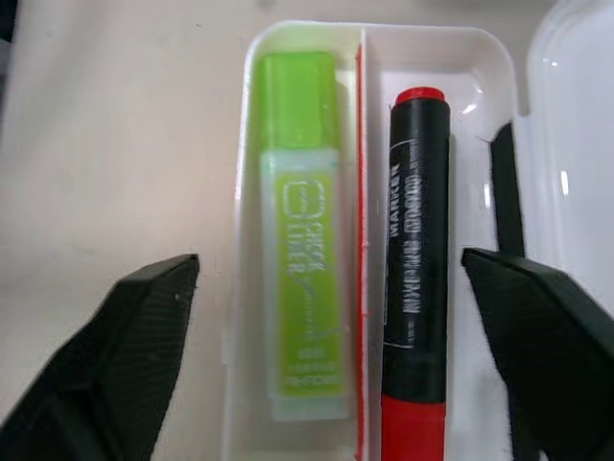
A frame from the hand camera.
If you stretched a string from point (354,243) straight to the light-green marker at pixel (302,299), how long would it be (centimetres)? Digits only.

3.1

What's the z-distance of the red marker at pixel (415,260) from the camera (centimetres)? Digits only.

11.7

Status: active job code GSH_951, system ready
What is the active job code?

The active job code is GSH_951.

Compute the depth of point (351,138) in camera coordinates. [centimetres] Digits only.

14.0

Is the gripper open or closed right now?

The gripper is open.

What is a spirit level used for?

It is used to check whether a surface is perfectly horizontal or vertical.

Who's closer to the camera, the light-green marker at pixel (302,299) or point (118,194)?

light-green marker at pixel (302,299)

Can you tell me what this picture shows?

A green highlighter and a black and red marker lie side by side in a white divided container, with dark gripper fingers reaching in from both sides.

